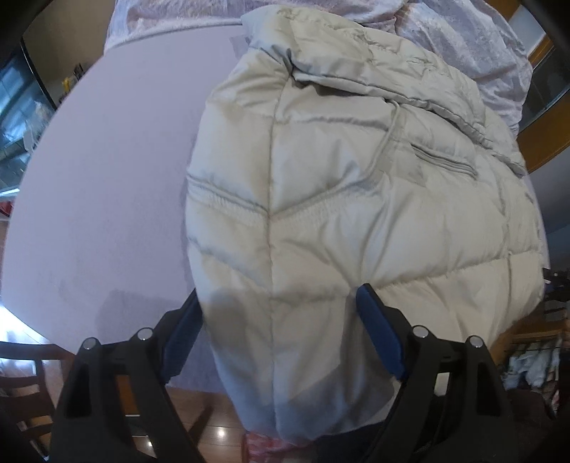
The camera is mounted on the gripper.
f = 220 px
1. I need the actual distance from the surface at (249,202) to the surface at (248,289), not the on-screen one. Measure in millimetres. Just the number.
43
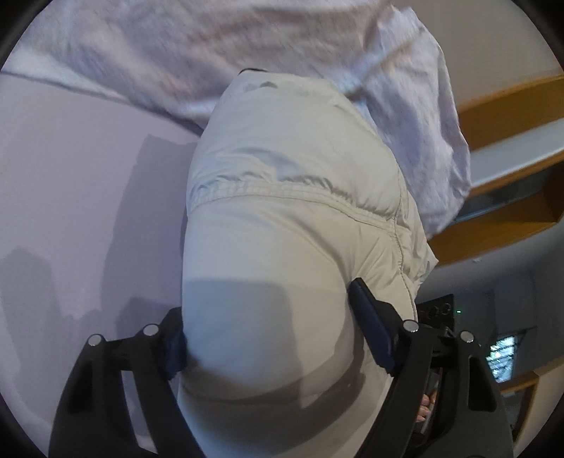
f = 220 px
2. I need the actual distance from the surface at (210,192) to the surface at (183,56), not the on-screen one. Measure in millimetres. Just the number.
172
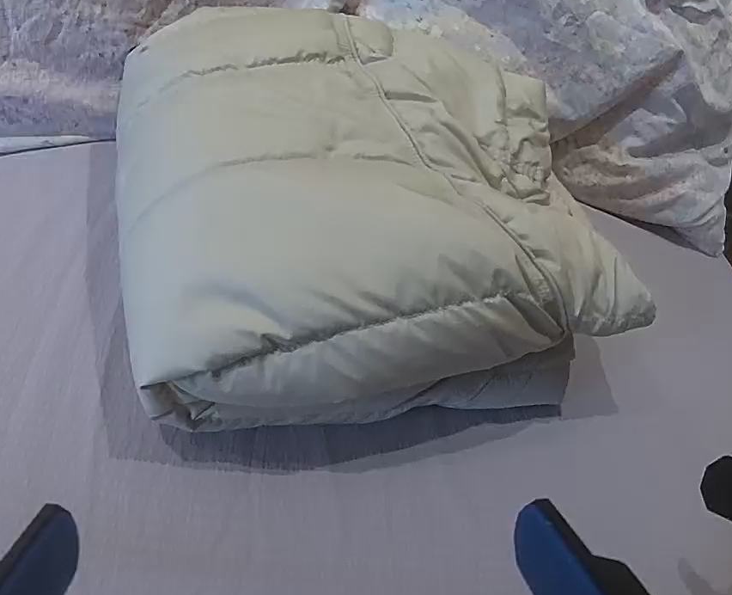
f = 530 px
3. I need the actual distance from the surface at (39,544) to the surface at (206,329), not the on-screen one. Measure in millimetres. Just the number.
131
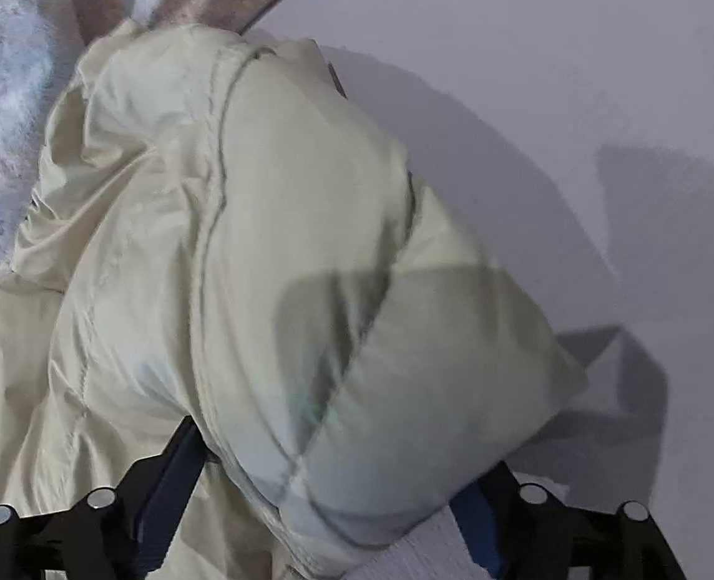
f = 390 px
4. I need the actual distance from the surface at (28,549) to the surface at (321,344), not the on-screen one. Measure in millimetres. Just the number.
73
